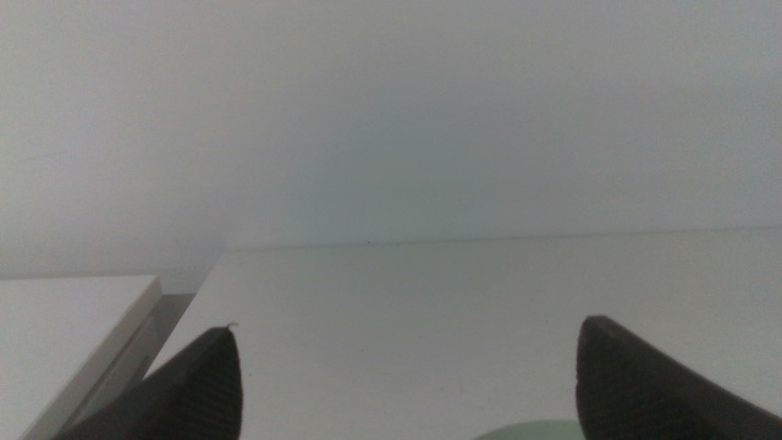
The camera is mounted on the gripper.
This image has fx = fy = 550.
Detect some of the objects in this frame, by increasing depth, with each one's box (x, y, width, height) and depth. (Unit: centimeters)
- white cabinet: [153, 229, 629, 211]; 46.7 cm
- white cabinet: [0, 276, 161, 164]; 48.1 cm

